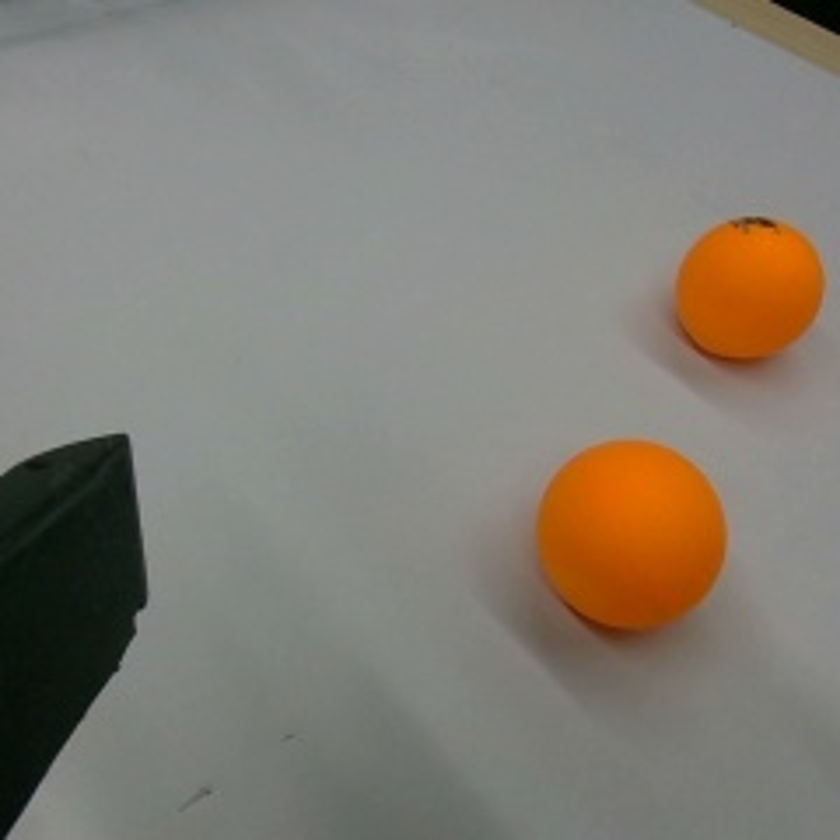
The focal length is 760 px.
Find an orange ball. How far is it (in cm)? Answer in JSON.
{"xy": [631, 530], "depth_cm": 15.0}
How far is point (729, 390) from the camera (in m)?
0.221
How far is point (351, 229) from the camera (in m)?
0.244
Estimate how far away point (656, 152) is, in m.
0.292
